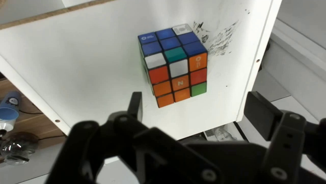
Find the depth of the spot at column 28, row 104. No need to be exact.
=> 1026 mm.
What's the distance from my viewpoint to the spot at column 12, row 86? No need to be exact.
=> 935 mm.
